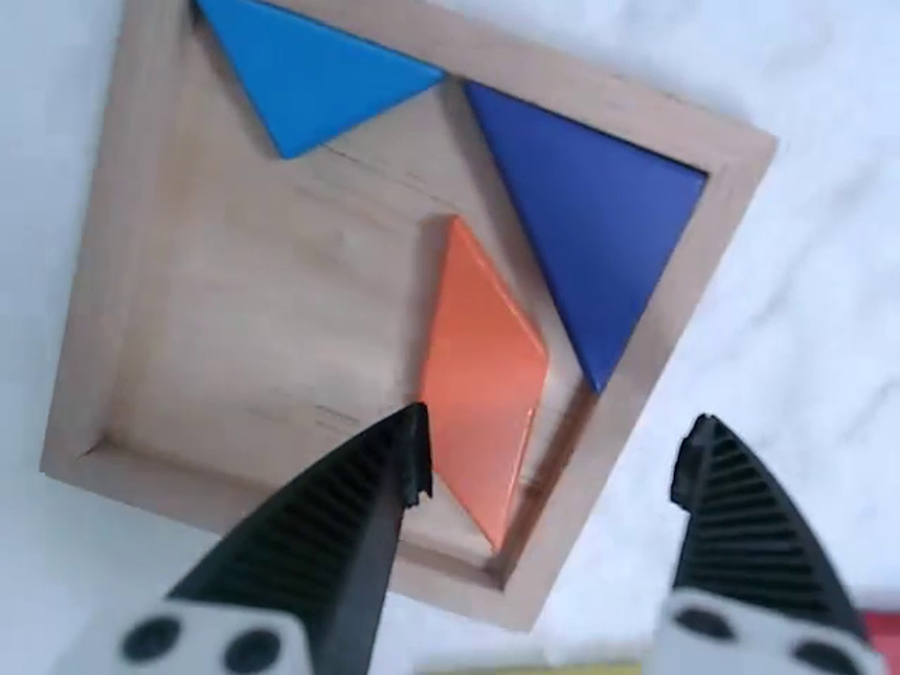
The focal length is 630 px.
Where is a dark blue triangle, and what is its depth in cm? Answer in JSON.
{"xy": [598, 224], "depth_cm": 11.7}
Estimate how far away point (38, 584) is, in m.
0.155
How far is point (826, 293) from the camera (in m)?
0.129
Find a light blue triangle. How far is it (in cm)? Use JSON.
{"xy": [304, 69], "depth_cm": 11.0}
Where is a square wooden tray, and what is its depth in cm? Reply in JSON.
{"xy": [104, 325], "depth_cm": 13.0}
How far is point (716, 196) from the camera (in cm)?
11.6
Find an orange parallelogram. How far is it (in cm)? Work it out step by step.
Location: (483, 373)
Edge pixels: (419, 374), (542, 396)
Span in pixels = √((542 − 419)² + (396 − 374)²) = 125 px
Real span ≈ 2.5 cm
Depth = focal length × real span / span in pixels = 630 × 2.5 / 125 = 12.6 cm
